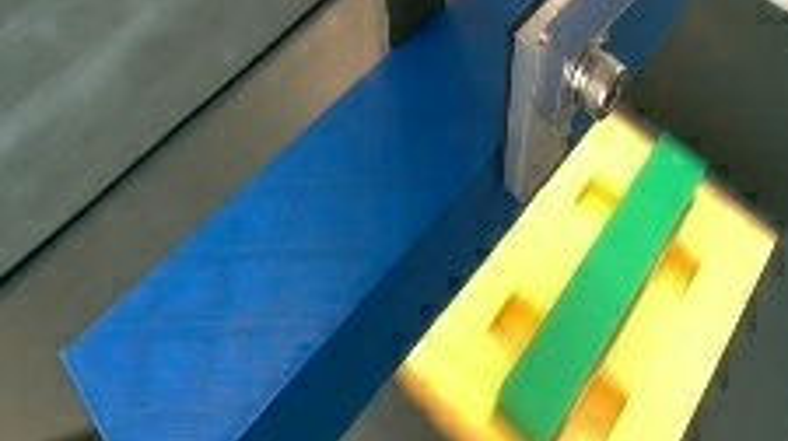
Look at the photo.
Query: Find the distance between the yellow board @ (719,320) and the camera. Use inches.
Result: 14.7 in
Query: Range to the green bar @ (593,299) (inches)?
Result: 13.9 in
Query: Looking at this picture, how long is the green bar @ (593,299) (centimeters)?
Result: 20.2 cm
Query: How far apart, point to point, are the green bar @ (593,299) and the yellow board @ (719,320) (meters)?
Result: 0.097 m
